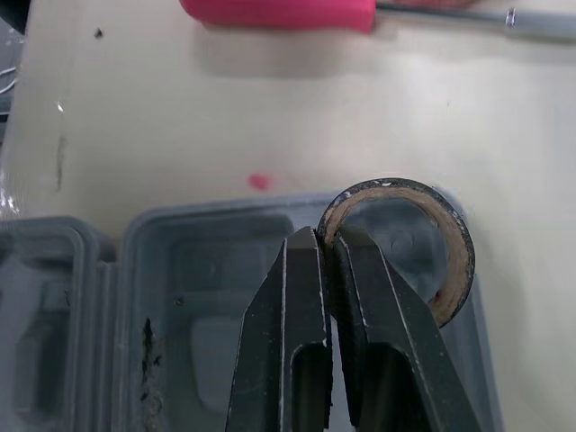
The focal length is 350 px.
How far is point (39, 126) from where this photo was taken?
15.7 cm

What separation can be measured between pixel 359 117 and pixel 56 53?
14.6 centimetres

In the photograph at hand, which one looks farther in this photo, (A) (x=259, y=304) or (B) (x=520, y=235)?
(B) (x=520, y=235)

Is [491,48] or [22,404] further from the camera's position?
[491,48]

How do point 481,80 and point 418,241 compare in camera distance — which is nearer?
point 418,241

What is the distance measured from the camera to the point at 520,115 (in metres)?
0.138

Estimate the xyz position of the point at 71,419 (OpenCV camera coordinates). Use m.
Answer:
(-0.070, 0.066, 0.112)

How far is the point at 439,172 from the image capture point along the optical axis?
0.134 m

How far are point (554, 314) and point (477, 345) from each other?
0.127 ft

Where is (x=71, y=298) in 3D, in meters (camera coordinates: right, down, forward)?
(-0.073, 0.027, 0.116)

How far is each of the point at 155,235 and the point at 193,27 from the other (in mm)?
101

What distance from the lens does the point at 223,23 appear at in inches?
6.15

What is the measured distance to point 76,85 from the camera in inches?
6.31

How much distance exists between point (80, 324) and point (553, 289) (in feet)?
0.532

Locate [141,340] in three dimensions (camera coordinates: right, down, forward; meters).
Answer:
(-0.050, 0.042, 0.119)

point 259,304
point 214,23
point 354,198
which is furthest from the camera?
point 214,23

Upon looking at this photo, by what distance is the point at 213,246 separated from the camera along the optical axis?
12.6cm

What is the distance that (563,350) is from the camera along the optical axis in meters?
0.116

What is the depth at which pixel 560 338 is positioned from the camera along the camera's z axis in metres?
0.117

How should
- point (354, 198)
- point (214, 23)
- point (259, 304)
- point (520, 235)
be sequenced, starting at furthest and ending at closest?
point (214, 23)
point (520, 235)
point (354, 198)
point (259, 304)

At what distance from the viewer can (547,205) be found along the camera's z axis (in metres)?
0.129

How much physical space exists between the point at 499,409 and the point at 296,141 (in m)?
0.113
